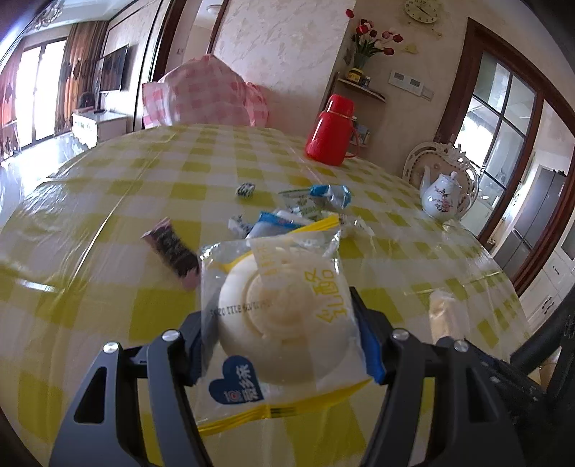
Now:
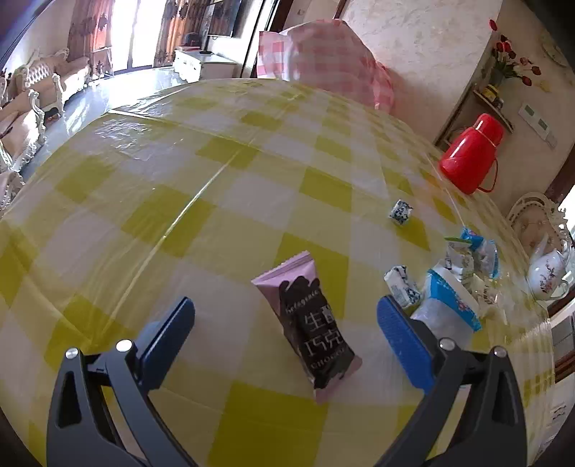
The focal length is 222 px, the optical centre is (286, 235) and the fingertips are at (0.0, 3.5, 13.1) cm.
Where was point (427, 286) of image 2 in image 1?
[258, 220]
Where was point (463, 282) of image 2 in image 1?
[304, 216]
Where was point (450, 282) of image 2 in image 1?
[280, 214]
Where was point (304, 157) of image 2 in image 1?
[173, 178]
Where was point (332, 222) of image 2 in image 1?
[190, 207]
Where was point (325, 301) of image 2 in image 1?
[174, 233]
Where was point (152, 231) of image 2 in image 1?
[89, 236]
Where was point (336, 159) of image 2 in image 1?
[197, 173]
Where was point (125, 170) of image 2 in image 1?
[66, 212]
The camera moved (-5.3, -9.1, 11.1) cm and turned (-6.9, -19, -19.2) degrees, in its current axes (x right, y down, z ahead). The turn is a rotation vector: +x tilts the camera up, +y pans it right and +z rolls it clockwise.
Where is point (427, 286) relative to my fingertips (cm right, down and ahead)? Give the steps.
In image 1: (258, 220)
Lens distortion: too large to triangulate
Estimated depth ≈ 15.9 cm
Right of the camera ≈ 12.1 cm
Down from the camera ≈ 4.3 cm
Offset = (right, down, depth) - fingertips = (12.1, 4.3, 15.9) - (0.0, 3.5, 13.1) = (12.1, 0.8, 2.8) cm
Between the fingers? no
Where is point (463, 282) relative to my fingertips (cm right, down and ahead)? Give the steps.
In image 1: (304, 216)
Lens distortion: too large to triangulate
Estimated depth ≈ 18.5 cm
Right of the camera ≈ 19.6 cm
Down from the camera ≈ 5.2 cm
Offset = (right, down, depth) - fingertips = (19.6, 5.2, 18.5) - (0.0, 3.5, 13.1) = (19.6, 1.7, 5.4) cm
Between the fingers? no
